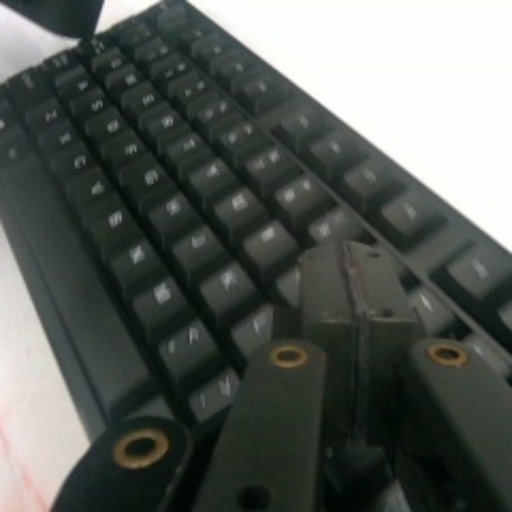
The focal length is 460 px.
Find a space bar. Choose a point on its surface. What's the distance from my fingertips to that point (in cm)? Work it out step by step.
Where the fingertips would meet: at (334, 290), depth ≈ 11.2 cm
Space bar: at (114, 368), depth ≈ 13.2 cm
Forward = object depth − fingertip depth = 13.2 − 11.2 = 2.0 cm
Right of the fingertips ≈ -6.1 cm
Down from the fingertips ≈ 2.4 cm
Straight-line distance = √(forward² + right² + down²) = √(2.0² + (-6.1)² + 2.4²) = 6.9 cm
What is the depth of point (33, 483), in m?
0.134
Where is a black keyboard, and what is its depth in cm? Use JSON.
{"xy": [173, 171], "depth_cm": 17.4}
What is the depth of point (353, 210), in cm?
15.3
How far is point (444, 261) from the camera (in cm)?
13.7
